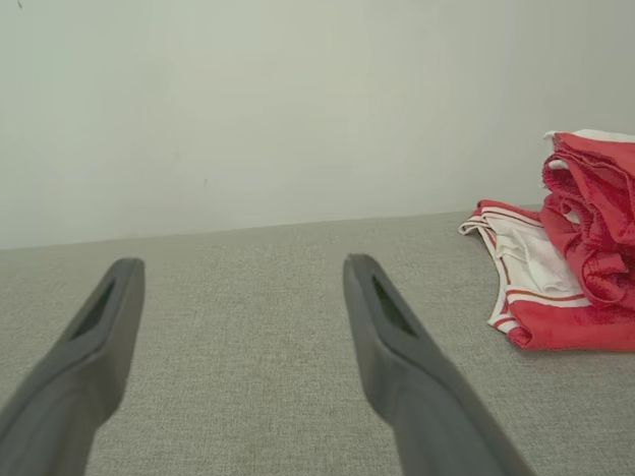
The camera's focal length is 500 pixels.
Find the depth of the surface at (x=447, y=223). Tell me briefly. 46.7 cm or so.
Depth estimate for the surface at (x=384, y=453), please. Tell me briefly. Maybe 23.7 cm.
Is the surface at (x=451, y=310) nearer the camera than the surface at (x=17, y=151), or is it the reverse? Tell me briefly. Pretty sure it's the surface at (x=451, y=310).
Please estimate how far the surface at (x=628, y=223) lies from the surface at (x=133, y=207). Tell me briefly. Close to 56.5 cm.
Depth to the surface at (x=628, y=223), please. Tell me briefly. The surface at (x=628, y=223) sits about 30.5 cm away.
